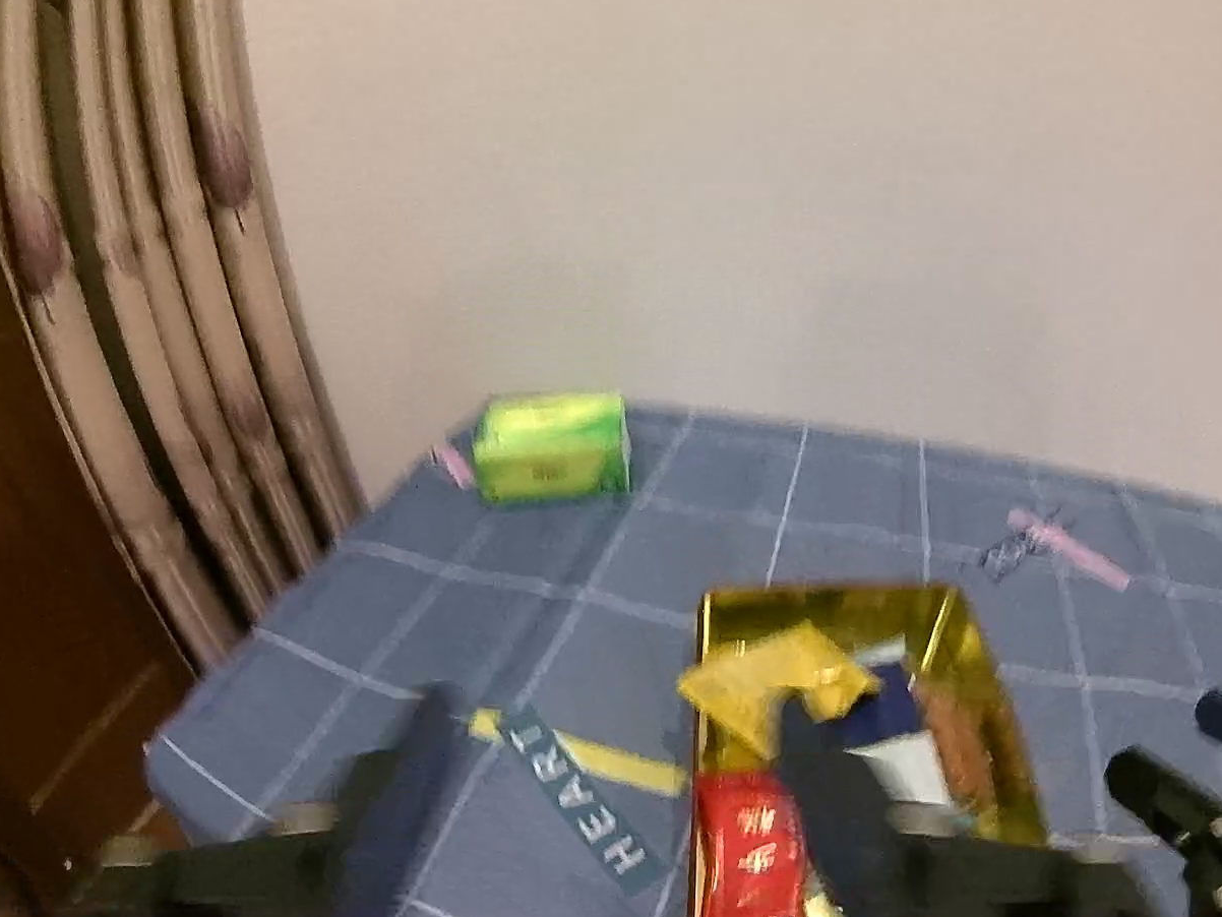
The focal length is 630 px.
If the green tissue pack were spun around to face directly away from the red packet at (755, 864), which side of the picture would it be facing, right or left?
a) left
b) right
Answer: a
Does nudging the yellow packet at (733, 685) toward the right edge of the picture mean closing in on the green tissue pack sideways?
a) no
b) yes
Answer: a
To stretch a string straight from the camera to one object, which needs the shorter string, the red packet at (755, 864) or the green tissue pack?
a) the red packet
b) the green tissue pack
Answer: a
